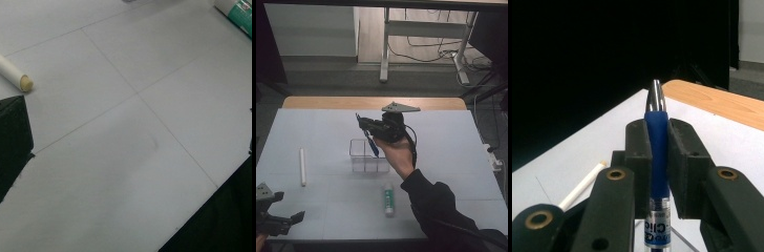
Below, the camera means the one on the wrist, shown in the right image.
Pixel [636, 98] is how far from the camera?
52.0 cm.
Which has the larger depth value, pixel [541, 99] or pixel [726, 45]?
Pixel [726, 45].
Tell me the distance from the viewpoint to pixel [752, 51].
163.7 cm.
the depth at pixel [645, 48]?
109.7 cm.
